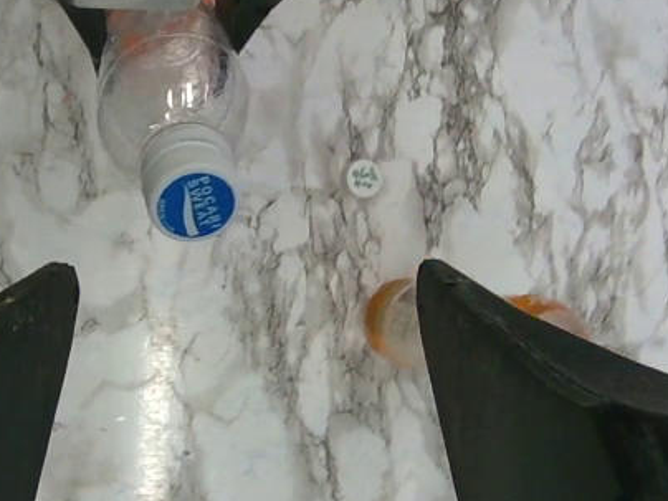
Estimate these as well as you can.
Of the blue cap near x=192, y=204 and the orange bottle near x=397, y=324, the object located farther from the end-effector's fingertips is the orange bottle.
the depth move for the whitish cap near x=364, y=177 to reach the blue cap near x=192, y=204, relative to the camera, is closer
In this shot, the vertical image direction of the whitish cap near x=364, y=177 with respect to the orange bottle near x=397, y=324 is up.
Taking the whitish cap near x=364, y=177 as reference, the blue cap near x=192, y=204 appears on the left side in the photo.
